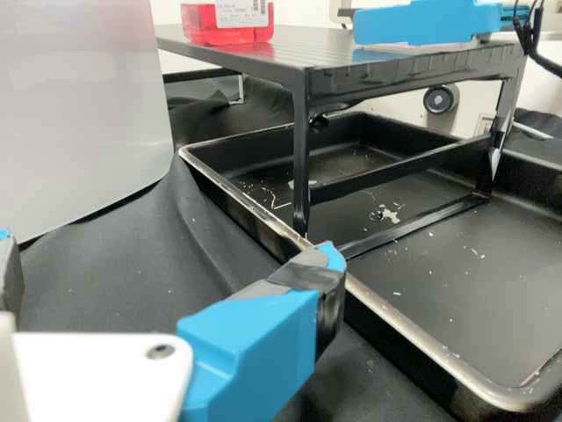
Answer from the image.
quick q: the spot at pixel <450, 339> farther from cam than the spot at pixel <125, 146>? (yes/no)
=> No
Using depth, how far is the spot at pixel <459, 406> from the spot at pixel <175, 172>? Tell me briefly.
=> They're about 0.33 metres apart.
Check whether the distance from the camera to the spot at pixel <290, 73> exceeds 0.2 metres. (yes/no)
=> Yes
